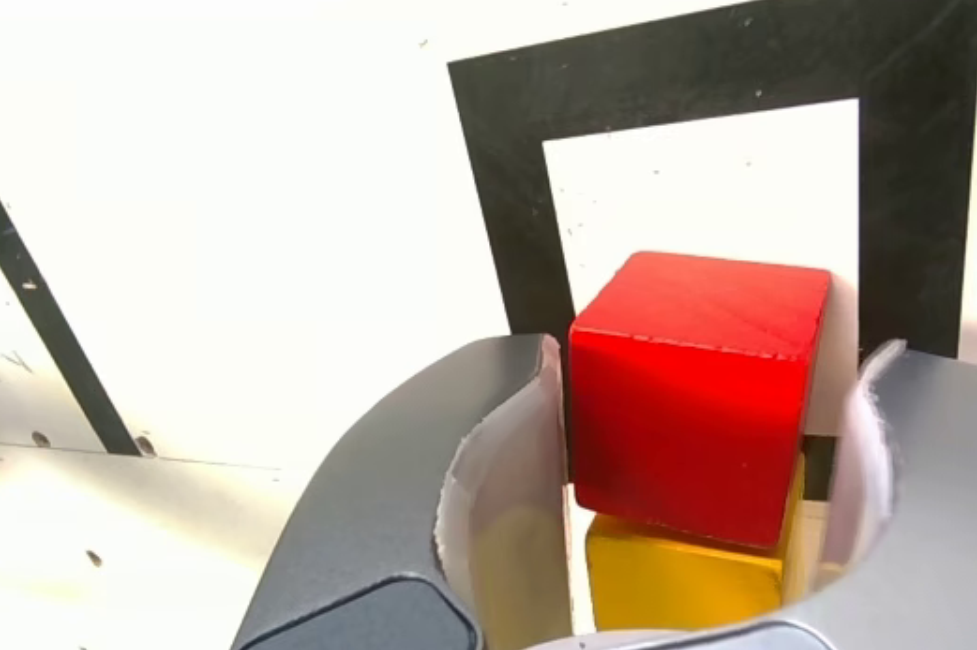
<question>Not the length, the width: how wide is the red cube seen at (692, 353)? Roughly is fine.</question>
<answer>~4 centimeters.</answer>
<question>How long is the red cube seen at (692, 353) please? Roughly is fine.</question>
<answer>~5 centimeters.</answer>
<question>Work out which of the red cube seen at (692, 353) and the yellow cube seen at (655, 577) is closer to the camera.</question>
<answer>The red cube.</answer>
